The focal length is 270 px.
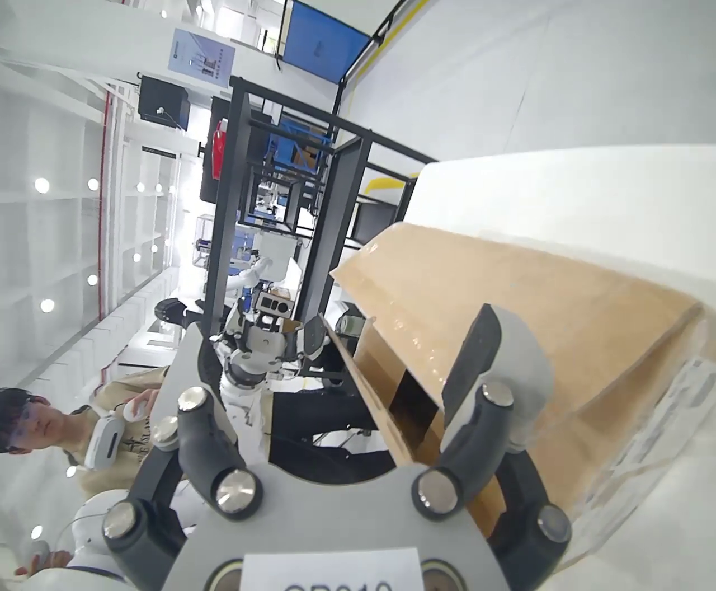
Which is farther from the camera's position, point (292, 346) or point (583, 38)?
point (583, 38)

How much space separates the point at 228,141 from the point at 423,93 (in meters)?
1.849

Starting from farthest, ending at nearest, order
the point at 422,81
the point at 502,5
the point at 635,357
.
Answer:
1. the point at 422,81
2. the point at 502,5
3. the point at 635,357

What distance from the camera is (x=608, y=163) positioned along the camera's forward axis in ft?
0.904

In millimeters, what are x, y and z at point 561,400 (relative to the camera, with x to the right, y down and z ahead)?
(98, 51, 121)

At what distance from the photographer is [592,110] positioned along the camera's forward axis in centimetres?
87.4

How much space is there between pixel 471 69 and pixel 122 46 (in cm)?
347.9

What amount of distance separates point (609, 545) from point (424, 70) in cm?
256.1

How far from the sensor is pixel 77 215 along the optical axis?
3807 mm

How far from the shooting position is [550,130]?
101.5 cm

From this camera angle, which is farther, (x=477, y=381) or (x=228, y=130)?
(x=228, y=130)

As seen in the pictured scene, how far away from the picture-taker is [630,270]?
0.247 m

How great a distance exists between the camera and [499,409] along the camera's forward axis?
0.234ft

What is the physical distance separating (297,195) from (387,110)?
1.419 m

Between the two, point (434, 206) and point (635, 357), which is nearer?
point (635, 357)

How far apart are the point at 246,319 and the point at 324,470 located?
706 millimetres

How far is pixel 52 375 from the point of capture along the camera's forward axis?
3273 millimetres

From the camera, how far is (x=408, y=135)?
1988mm

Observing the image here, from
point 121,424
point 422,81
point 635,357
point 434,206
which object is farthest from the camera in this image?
point 422,81

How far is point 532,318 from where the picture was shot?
15.6cm

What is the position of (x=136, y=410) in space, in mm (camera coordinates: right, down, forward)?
(-602, 339, 738)

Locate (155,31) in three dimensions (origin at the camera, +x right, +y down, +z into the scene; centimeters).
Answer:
(-203.5, -269.5, 254.5)

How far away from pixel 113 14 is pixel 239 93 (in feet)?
12.019
